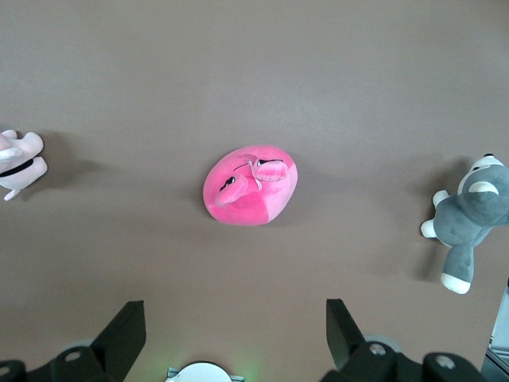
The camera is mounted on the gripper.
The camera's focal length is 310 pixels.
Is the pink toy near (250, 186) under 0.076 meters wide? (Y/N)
N.

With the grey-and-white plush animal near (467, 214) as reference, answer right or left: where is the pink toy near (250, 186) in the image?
Left.

